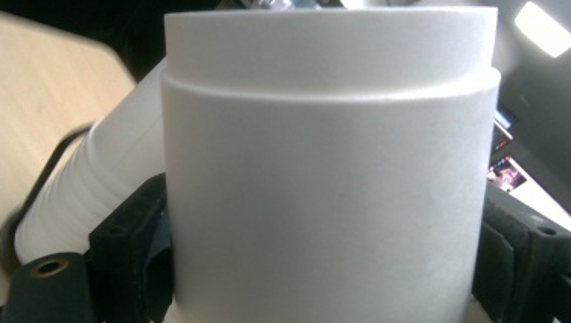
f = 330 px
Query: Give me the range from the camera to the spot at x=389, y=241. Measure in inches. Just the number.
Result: 2.1
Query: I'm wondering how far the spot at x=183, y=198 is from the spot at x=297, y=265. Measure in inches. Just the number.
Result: 1.0
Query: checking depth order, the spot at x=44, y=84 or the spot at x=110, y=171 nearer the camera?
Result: spot at x=110, y=171
